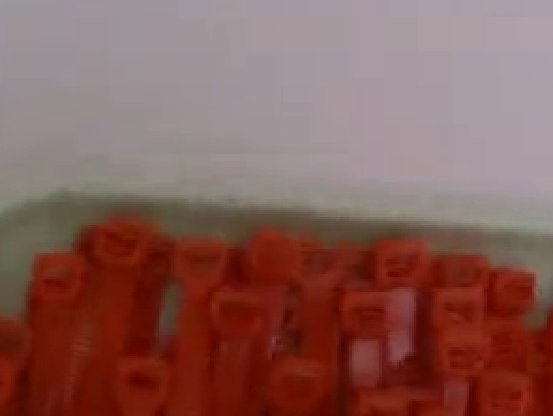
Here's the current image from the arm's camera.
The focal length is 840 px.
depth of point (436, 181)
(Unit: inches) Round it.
7 inches
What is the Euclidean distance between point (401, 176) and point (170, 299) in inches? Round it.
2 inches
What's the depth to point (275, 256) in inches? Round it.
6 inches
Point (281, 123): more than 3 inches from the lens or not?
yes
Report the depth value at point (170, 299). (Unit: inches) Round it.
6 inches
